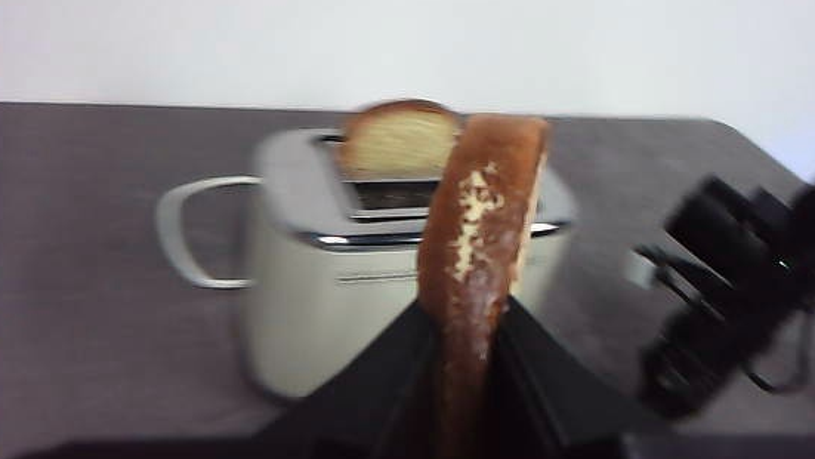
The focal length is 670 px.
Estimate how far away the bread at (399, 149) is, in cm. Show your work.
True span ≈ 6.1 cm
Edges: (398, 101), (400, 177)
Span in the image = √((400 - 398)² + (177 - 101)²) = 76 px
Depth = focal length · true span / span in the image = 670 · 6.1 / 76 = 53.8 cm
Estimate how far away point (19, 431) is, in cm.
47.5
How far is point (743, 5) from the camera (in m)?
1.209
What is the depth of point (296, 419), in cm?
8.3
